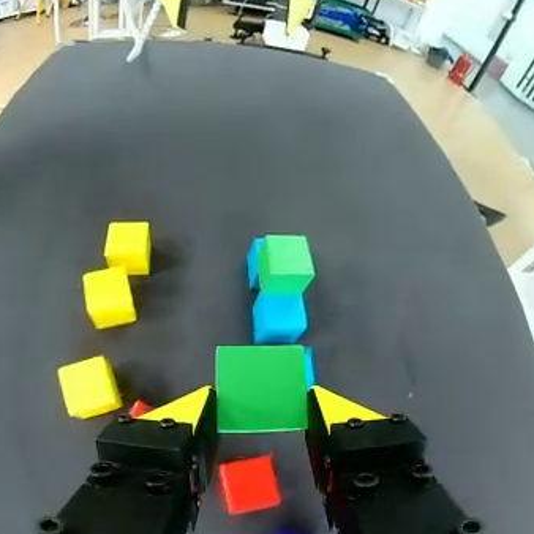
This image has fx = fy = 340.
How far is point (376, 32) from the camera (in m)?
3.39
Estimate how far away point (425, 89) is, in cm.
281.8
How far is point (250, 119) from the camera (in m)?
0.39
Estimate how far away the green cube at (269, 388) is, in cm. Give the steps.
True size ≈ 3.3 cm
Edges: (215, 390), (310, 387)
Apparent size = √((310 - 215)² + (390 - 387)²) = 95 px
Depth = focal length × true size / apparent size = 340 × 3.3 / 95 = 11.8 cm
